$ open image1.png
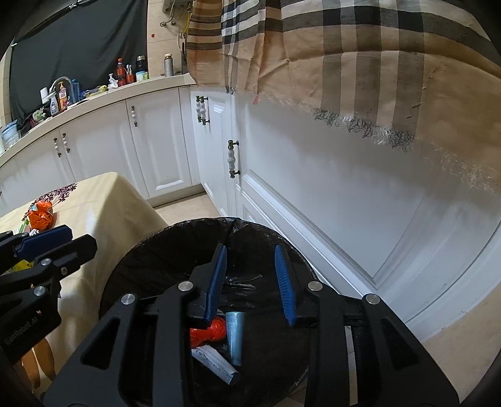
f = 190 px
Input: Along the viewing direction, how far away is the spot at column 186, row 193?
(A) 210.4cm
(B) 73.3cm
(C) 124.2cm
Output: (C) 124.2cm
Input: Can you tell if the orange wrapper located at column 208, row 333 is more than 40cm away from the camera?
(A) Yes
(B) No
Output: (B) No
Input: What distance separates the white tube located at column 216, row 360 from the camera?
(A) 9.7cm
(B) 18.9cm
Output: (B) 18.9cm
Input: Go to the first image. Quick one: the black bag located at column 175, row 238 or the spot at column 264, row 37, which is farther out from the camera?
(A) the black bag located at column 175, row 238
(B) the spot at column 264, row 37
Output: (A) the black bag located at column 175, row 238
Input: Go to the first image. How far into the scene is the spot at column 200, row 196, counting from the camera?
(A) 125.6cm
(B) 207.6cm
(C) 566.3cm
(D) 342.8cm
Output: (A) 125.6cm
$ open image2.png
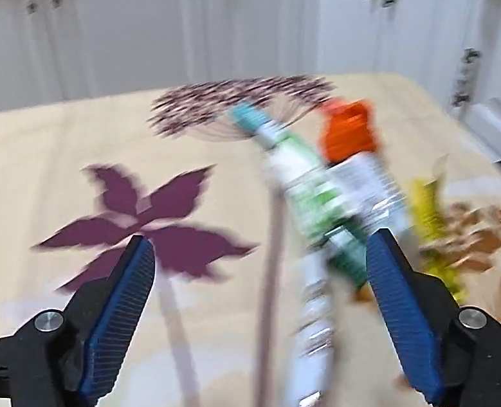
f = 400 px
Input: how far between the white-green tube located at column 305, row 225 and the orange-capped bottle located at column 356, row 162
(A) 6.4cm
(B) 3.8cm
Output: (A) 6.4cm
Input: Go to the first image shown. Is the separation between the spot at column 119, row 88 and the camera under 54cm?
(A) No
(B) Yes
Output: (A) No
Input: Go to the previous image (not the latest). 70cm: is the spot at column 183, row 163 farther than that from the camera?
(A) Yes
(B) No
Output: (A) Yes
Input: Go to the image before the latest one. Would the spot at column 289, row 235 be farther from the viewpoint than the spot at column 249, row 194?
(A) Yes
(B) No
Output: (B) No
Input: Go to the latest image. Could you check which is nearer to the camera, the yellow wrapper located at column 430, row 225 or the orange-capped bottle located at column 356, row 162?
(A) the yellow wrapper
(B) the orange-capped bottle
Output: (A) the yellow wrapper
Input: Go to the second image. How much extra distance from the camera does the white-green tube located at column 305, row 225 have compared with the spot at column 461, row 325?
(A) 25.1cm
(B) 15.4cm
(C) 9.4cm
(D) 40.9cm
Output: (B) 15.4cm
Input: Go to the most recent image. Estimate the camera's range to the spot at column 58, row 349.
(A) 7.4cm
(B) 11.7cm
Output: (A) 7.4cm
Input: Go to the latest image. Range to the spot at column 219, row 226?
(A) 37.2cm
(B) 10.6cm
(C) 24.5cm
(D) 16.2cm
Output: (C) 24.5cm
